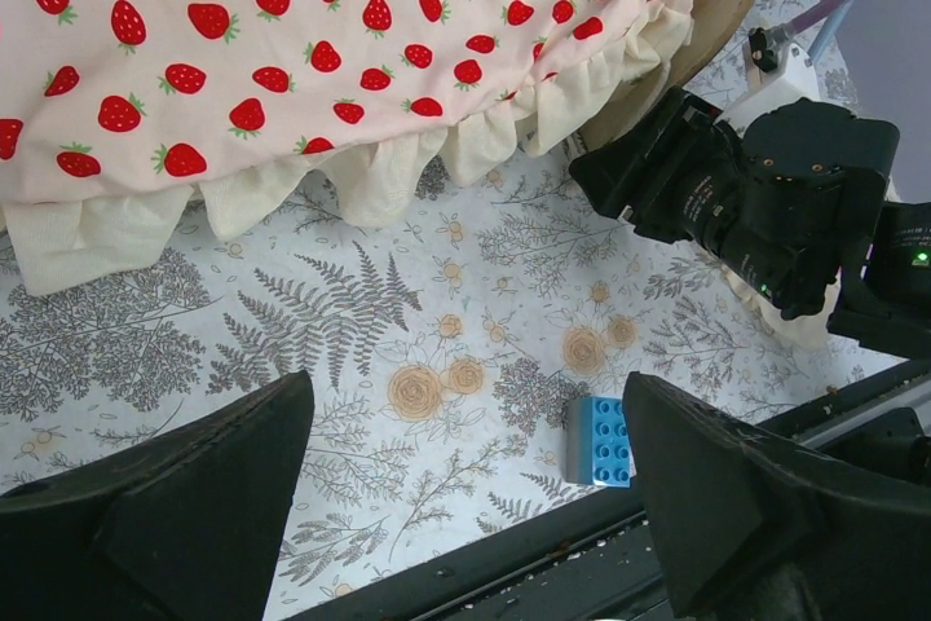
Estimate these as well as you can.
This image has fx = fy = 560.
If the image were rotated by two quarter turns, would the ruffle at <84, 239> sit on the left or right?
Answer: right
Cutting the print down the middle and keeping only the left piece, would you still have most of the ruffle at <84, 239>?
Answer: yes
